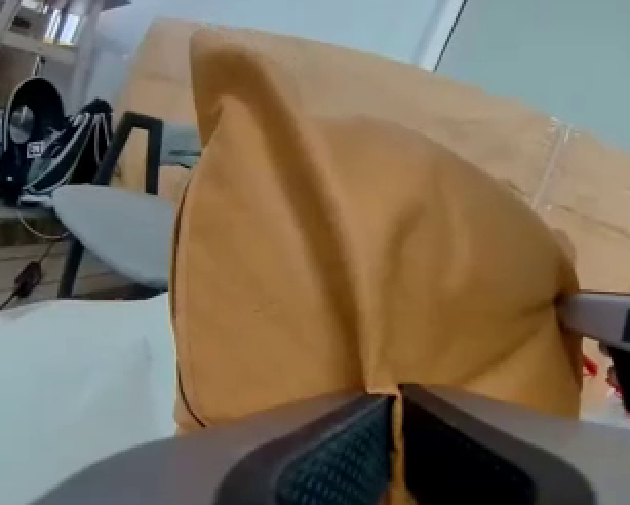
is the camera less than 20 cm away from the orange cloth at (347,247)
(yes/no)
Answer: Yes.
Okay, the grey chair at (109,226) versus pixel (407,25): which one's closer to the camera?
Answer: The grey chair at (109,226).
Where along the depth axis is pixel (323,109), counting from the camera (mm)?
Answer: Around 830 mm.
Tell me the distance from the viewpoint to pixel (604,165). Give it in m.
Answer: Around 0.511 m.
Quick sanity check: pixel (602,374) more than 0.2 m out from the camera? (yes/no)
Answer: Yes.
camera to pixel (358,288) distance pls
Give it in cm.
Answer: Around 10.3 cm.
